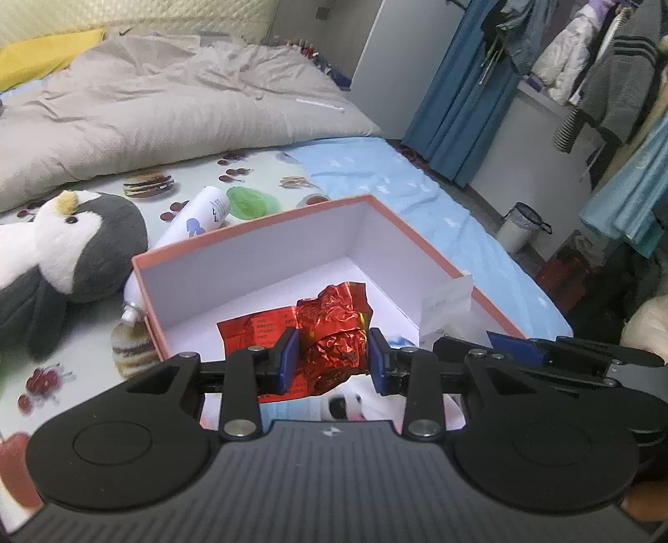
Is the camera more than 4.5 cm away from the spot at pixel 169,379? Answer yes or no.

Yes

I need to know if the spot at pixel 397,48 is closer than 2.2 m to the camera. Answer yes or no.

Yes

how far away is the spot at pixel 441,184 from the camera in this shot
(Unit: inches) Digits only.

86.3

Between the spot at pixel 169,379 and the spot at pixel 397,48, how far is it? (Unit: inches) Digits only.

82.6

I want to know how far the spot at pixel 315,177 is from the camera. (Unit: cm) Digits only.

62.8

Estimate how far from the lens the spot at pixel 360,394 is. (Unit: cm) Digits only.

27.7

